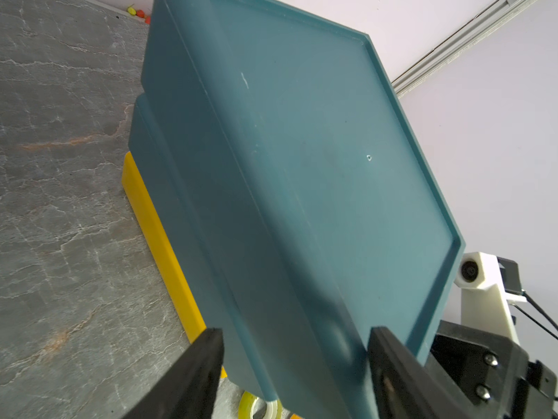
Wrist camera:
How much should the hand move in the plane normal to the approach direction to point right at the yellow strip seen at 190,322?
0.102 m to the left, 0.115 m down.
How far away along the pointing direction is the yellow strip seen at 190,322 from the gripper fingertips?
0.098 m.
